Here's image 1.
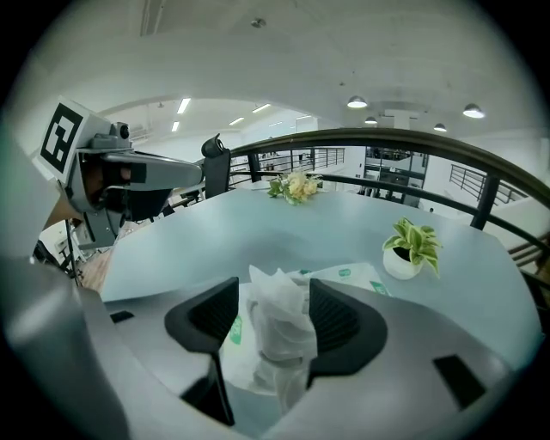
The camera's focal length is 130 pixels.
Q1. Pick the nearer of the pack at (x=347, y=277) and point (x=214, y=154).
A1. The pack at (x=347, y=277).

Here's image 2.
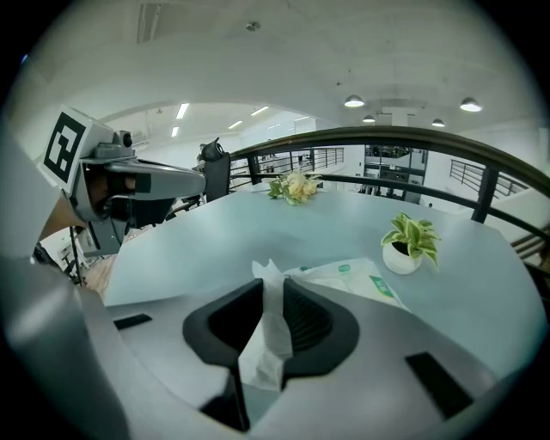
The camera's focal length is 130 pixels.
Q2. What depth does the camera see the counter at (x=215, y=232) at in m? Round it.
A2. 0.33 meters.

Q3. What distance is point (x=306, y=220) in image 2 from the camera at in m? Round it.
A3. 0.32 meters.

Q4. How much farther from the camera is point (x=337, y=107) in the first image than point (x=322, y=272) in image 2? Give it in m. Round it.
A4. 3.84 meters.

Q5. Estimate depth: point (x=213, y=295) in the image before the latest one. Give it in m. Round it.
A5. 0.06 meters.

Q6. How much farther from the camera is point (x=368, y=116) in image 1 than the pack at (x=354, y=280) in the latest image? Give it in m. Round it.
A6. 3.79 meters.

